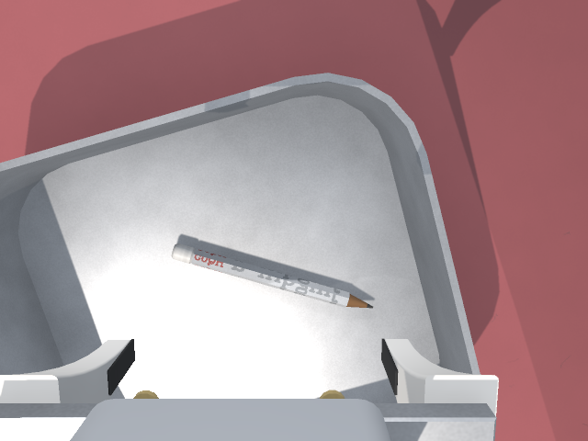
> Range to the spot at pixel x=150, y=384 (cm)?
27.1
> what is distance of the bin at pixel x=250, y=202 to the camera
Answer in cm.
25.7
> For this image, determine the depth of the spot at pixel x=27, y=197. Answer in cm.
25.5
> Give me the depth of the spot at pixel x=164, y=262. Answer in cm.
26.1
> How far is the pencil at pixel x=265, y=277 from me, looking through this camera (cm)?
25.5
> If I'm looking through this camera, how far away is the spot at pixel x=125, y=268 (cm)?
26.1
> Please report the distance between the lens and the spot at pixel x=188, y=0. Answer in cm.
24.5
